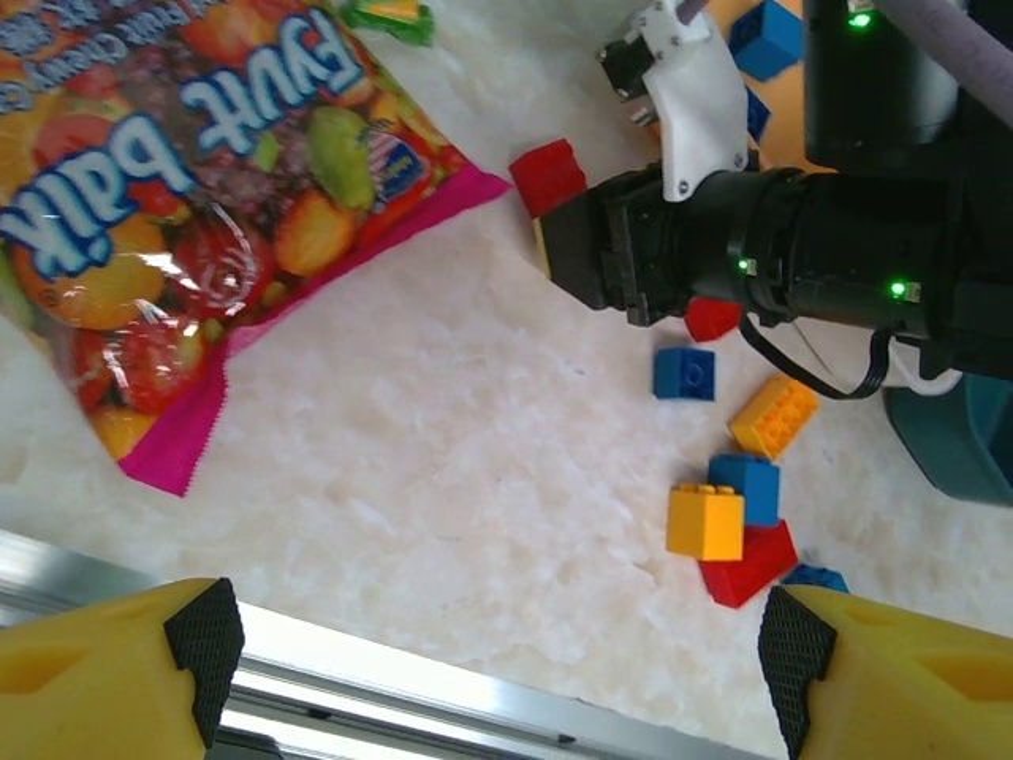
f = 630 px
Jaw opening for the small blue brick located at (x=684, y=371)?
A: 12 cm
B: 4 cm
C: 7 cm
B: 4 cm
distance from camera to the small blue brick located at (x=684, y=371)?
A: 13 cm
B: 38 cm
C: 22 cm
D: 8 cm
B: 38 cm
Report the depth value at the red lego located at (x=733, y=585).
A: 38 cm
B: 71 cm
A: 38 cm
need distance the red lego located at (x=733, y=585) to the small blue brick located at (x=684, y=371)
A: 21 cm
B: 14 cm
B: 14 cm
